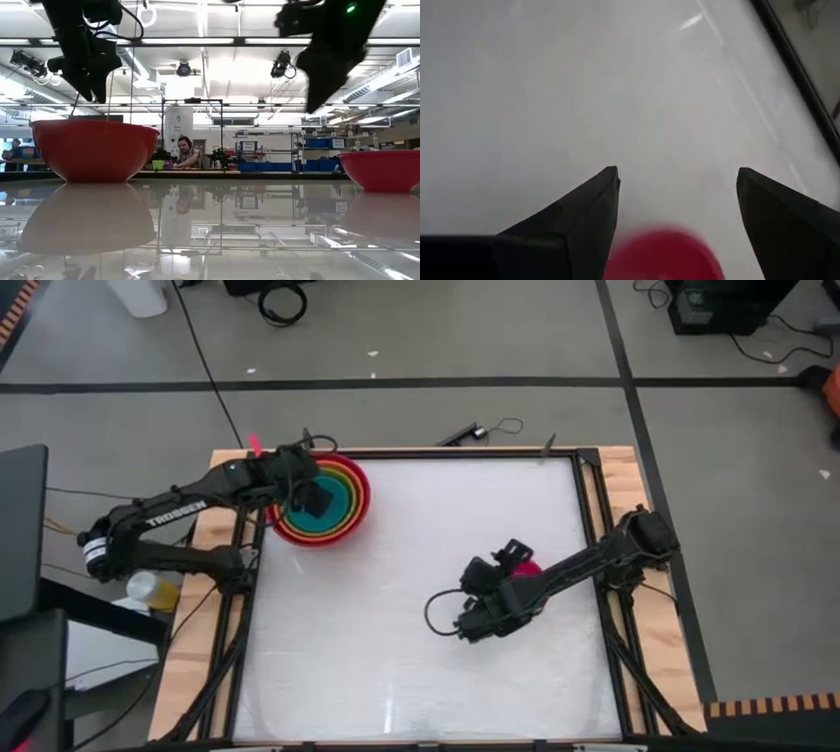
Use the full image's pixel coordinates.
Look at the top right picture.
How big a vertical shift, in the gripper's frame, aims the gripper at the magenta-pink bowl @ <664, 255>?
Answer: 126 mm down
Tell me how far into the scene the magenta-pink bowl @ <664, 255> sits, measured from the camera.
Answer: 234 mm
